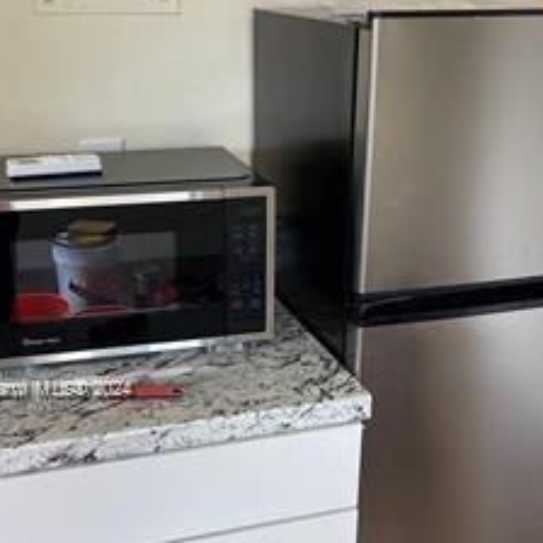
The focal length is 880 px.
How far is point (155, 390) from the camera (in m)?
1.229
